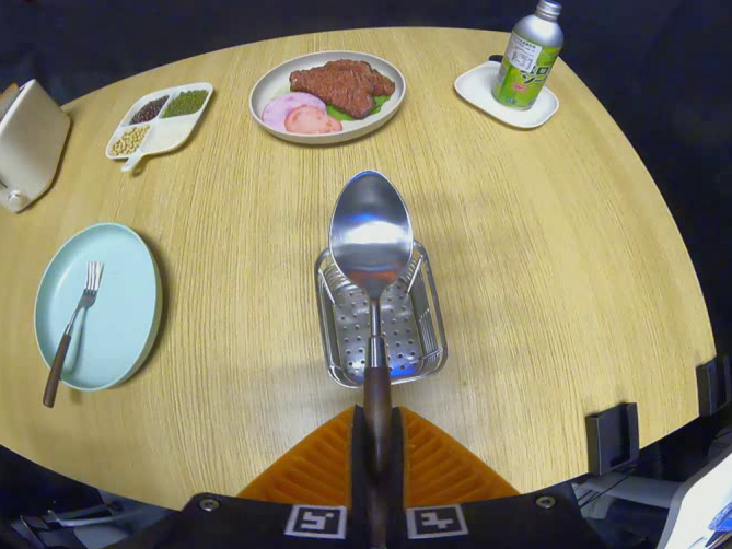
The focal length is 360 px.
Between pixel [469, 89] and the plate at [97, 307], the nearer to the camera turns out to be the plate at [97, 307].
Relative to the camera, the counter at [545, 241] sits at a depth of 13.6 inches.
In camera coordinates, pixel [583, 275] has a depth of 13.0 inches.
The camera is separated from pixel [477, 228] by 14.0 inches.
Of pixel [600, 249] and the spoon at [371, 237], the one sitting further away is pixel [600, 249].
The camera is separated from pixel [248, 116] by 17.0 inches.
